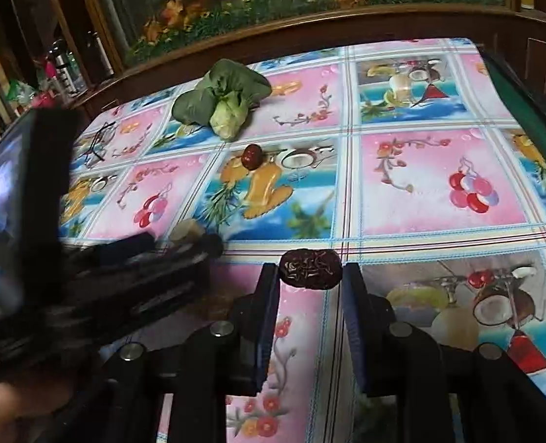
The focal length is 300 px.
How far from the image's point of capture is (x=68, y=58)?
1.24 meters

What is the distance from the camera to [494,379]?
0.05 meters

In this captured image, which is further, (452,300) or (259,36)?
(259,36)

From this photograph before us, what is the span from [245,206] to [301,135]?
0.10 meters

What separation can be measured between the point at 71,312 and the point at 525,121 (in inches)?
14.75

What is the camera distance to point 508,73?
26.7 centimetres

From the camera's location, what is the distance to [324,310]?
6.40 inches

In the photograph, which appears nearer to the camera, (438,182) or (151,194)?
(438,182)

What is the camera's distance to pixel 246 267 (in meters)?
0.20

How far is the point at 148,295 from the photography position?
0.376 feet

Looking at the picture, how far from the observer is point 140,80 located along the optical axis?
1.19 meters

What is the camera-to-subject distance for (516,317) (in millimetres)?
116

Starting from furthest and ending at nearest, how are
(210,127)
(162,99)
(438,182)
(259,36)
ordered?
(259,36) > (162,99) > (210,127) > (438,182)

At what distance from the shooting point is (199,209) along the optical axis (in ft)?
0.84

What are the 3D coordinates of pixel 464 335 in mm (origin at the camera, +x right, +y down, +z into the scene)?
(96, 61, 125)

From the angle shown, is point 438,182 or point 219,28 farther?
point 219,28

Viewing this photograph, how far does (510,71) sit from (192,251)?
42.7 centimetres

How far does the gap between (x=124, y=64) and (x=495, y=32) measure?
63.86 inches

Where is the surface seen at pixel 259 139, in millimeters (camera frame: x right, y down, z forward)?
(-16, -87, 313)

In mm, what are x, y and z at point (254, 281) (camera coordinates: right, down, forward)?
(-12, 38, 190)

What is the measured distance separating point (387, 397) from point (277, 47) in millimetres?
1133

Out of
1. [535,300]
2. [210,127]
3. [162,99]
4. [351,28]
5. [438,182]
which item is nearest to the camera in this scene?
[535,300]

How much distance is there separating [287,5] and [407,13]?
0.45 meters
